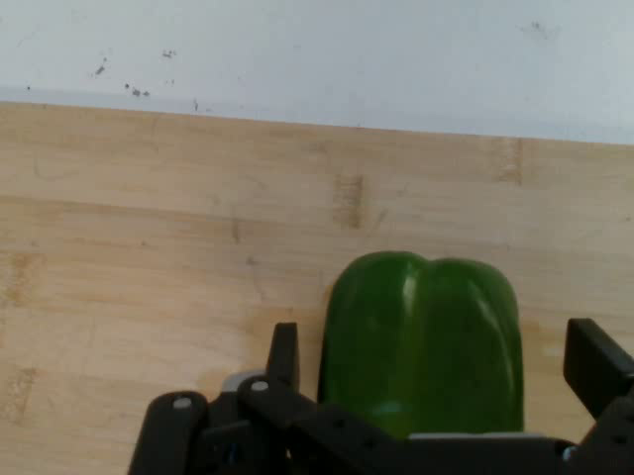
Give a pixel on the pepper, and its distance along the optical axis in m. (422, 342), 0.180 meters
Find the board. Give the pixel, then the depth in m. (149, 246), 0.255 meters
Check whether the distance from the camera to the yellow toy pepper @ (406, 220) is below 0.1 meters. I can't find the yellow toy pepper in this picture.
Camera-to-point (188, 183) range? Tell me briefly. Estimated at 0.259 meters.
Give the pixel coordinates of the table. (318, 48)
